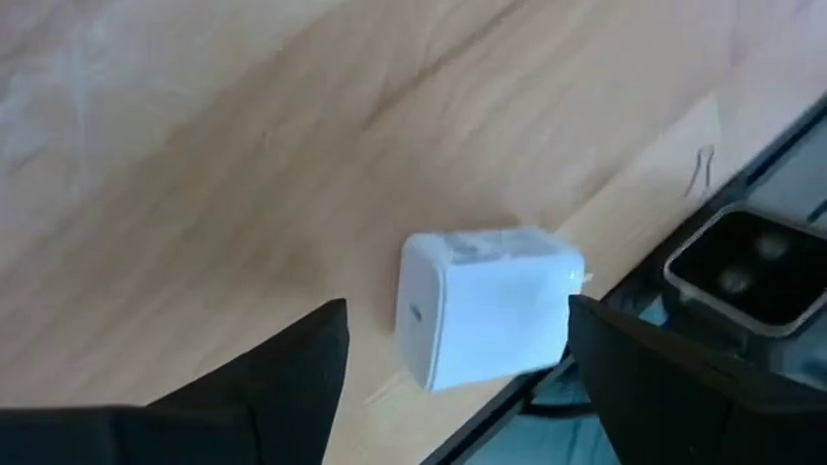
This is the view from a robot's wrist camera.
**Question:** Which direction along each gripper axis, and how far, to get the fingertips on the white charger block at 489,282 in cm?
**Answer:** 1 to the right / 1 up / 0 back

